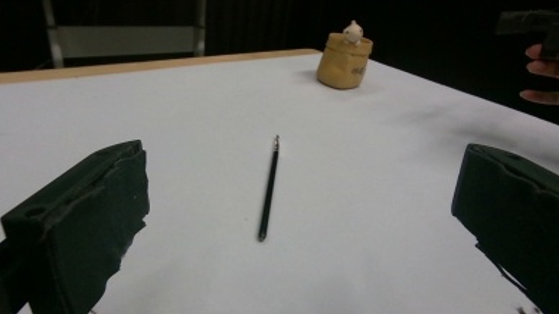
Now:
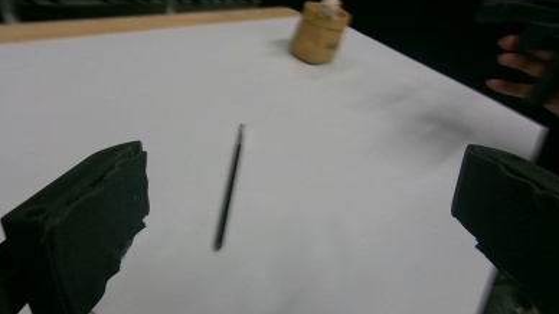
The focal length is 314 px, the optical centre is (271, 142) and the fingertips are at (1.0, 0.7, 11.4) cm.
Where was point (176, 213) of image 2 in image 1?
[217, 209]
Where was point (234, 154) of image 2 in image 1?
[271, 160]
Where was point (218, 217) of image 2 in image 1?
[261, 212]
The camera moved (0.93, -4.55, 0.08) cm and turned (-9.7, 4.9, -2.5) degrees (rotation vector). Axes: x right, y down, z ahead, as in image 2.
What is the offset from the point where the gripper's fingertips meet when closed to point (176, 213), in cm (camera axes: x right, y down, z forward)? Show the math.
Match in image 1: (217, 209)
Lens distortion: small
Corrected for the turn = (217, 209) rotated by (9.7, -4.9, 2.5) degrees = (189, 153)
Parallax in y = 153 − 213 = -60 px
Pixels from centre = 153 − 142 = 11 px
Depth = (focal length × move down − pixels from centre × move ahead) ÷ parallax = (314 × (-4.55) − 11 × 0.08) ÷ (-60) = (-1428.7 − 0.88) ÷ (-60) = -1429.58 ÷ (-60) = 23.8 cm
Right of the camera = (x − centre x) × depth ÷ focal length = (176 − 271) × 23.8 ÷ 314 = -7.2 cm
Down from the camera = (y − centre y) × depth ÷ focal length = (213 − 142) × 23.8 ÷ 314 = 5.4 cm
From the fingertips = (right, down, depth) − fingertips = (-7.2, 5.4, 23.8) − (1.0, 0.7, 11.4) = (-8.2, 4.7, 12.4) cm
Between the fingers? no
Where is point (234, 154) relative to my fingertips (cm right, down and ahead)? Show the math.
Match in image 1: (271, 160)
Lens distortion: small
Corrected for the turn = (271, 160) rotated by (9.7, -4.9, 2.5) degrees = (244, 106)
Parallax in y = 106 − 154 = -48 px
Pixels from centre = 106 − 142 = -36 px
Depth = (focal length × move down − pixels from centre × move ahead) ÷ parallax = (314 × (-4.55) − (-36) × 0.08) ÷ (-48) = (-1428.7 − (-2.88)) ÷ (-48) = -1425.82 ÷ (-48) = 29.7 cm
Right of the camera = (x − centre x) × depth ÷ focal length = (234 − 271) × 29.7 ÷ 314 = -3.5 cm
Down from the camera = (y − centre y) × depth ÷ focal length = (154 − 142) × 29.7 ÷ 314 = 1.1 cm
From the fingertips = (right, down, depth) − fingertips = (-3.5, 1.1, 29.7) − (1.0, 0.7, 11.4) = (-4.5, 0.4, 18.3) cm
Between the fingers? no
